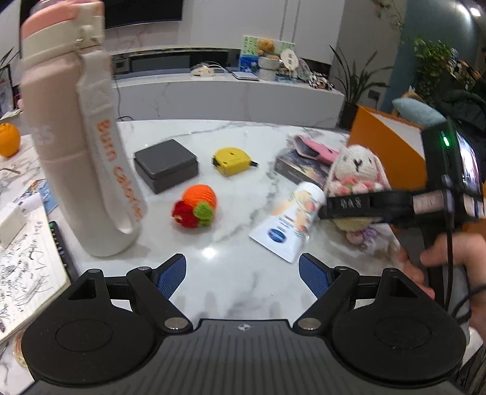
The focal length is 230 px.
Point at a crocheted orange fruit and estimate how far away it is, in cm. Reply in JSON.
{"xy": [197, 207], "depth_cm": 22.5}
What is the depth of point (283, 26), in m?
1.167
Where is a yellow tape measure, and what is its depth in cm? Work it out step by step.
Location: (232, 161)
Opposite edges: (215, 167), (247, 154)
Apparent size = √((247 - 215)² + (167 - 154)²) = 35 px
Real size ≈ 5.4 cm
Depth = focal length · real size / apparent size = 230 · 5.4 / 35 = 35.5 cm
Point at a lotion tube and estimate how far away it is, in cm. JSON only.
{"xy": [289, 219], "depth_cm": 27.0}
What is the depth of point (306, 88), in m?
1.296
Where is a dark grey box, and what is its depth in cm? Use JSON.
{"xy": [165, 164], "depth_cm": 27.9}
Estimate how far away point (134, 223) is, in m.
0.172
